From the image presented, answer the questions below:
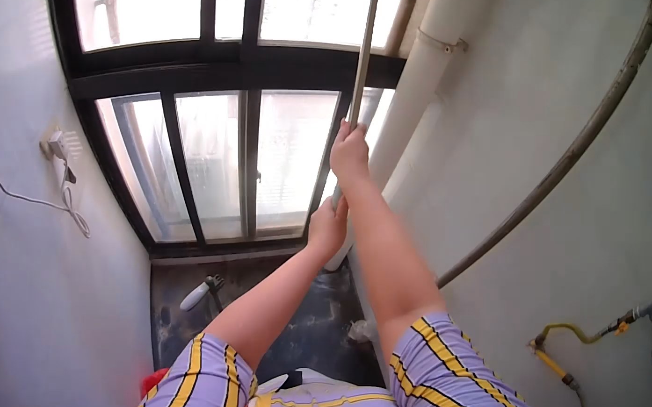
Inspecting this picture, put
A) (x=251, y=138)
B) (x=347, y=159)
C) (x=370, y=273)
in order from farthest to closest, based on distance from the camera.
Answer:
(x=251, y=138), (x=347, y=159), (x=370, y=273)

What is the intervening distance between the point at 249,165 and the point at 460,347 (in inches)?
38.84

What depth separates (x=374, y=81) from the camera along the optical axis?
2.03 meters

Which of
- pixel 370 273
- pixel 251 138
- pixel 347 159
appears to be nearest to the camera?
pixel 370 273

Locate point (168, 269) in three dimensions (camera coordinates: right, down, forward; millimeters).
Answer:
(-884, 391, 1435)

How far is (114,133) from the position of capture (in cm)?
82.0

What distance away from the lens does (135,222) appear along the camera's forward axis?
3.844 feet

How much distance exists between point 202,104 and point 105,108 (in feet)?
3.45

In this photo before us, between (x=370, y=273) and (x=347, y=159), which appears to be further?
(x=347, y=159)

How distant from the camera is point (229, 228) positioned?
1.50m

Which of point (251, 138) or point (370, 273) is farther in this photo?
point (251, 138)

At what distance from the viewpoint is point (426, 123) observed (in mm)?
990

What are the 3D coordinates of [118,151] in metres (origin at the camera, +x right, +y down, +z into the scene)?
(-0.787, -0.181, 0.881)

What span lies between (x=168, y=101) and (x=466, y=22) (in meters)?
0.88

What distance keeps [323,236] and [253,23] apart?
55.2cm

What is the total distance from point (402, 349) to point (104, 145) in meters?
1.07

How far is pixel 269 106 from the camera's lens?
100.0cm

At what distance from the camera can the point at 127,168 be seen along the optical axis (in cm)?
99.5

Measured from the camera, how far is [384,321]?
1.147ft

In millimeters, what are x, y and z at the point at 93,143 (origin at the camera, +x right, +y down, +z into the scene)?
(-810, -191, 747)

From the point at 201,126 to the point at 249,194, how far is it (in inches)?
26.70

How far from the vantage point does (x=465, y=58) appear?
0.73 metres
